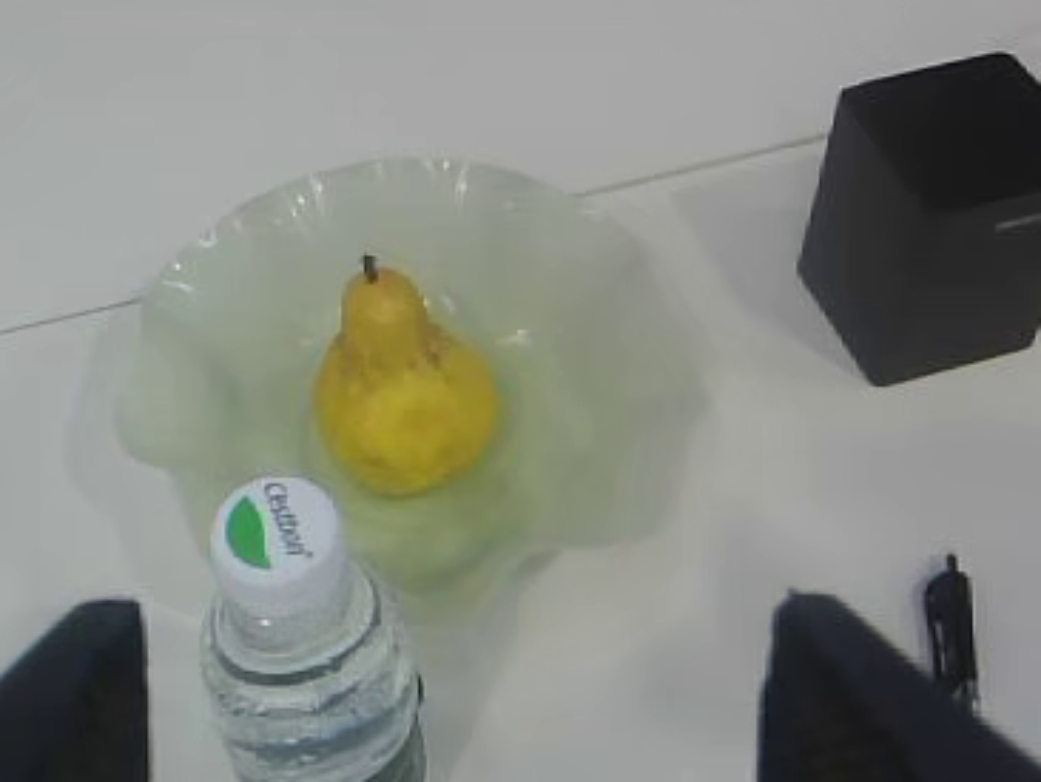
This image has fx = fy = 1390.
- Can I get the width of the yellow pear? Measure in m. Answer in JSON.
- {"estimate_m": 0.068}
- Does the bottle or the yellow pear sit farther from the camera? Answer in JSON.
- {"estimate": "yellow pear"}
